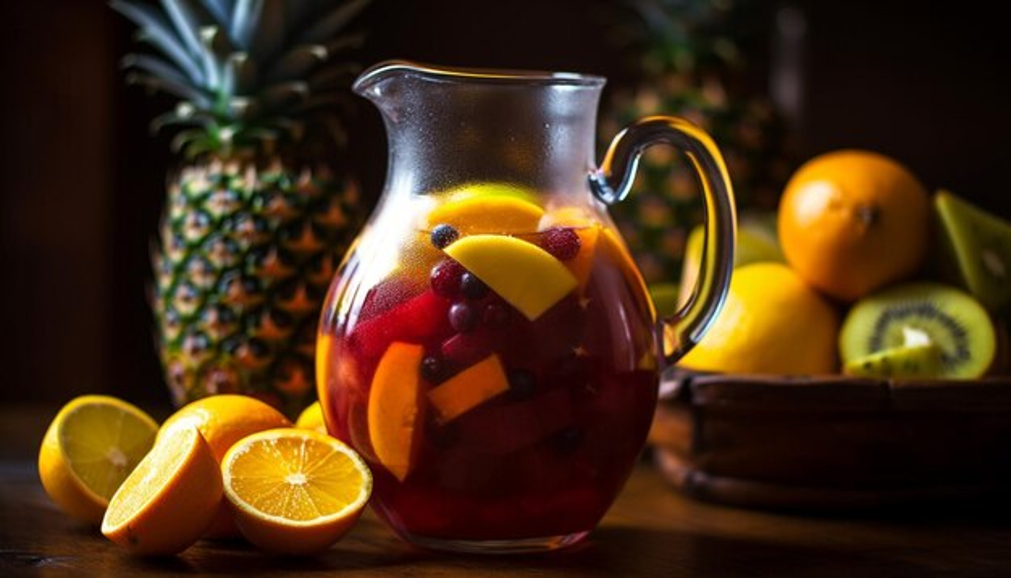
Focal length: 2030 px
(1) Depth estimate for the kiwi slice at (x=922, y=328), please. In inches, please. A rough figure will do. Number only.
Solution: 41
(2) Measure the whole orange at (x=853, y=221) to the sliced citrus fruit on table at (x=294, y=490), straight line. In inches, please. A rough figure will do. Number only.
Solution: 14
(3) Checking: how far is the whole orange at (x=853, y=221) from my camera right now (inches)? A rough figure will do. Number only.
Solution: 42
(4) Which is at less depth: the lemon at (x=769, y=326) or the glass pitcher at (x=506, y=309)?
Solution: glass pitcher
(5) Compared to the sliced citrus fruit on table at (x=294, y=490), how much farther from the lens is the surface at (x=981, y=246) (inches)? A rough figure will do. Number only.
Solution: 7
